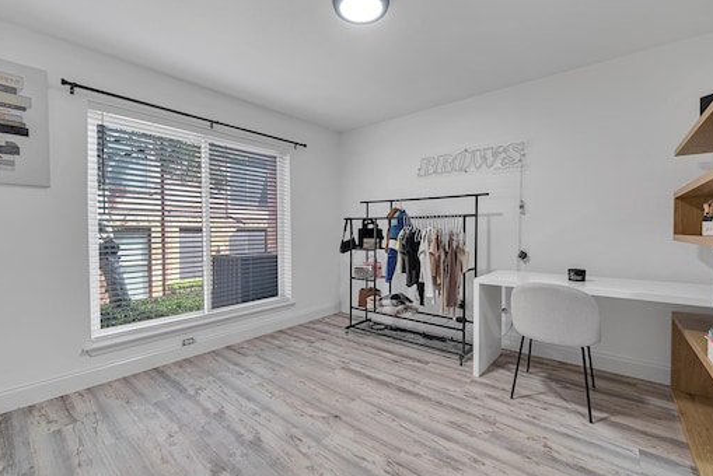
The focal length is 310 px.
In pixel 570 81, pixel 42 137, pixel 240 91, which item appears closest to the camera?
pixel 42 137

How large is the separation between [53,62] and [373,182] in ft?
10.0

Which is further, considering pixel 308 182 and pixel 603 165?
pixel 308 182

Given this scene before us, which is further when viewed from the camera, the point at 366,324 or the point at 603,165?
the point at 366,324

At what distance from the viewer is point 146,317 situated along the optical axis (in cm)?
285

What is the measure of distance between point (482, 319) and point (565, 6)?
2181 millimetres

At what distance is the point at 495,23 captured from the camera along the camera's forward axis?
200 centimetres

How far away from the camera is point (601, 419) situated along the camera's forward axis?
193cm

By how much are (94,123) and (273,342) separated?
8.14 ft

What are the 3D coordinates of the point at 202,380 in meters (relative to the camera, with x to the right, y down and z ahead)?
(-1.22, 1.12, 2.55)

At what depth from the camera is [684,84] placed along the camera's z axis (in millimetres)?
2199

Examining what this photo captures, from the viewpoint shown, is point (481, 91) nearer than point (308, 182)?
Yes

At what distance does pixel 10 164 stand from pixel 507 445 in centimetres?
352

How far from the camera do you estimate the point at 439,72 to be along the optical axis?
2.68 m

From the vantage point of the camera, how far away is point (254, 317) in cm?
356

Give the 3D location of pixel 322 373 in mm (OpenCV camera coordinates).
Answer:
(-273, 1106, 2624)

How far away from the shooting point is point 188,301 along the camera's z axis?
3.10 m

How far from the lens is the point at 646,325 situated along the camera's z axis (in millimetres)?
2379

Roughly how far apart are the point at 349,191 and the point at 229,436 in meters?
3.16

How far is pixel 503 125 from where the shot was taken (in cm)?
301

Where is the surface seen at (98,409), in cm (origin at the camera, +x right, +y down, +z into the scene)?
(-171, 114, 216)

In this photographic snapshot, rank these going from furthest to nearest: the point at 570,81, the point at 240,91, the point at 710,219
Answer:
the point at 240,91, the point at 570,81, the point at 710,219

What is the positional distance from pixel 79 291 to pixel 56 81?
154 cm
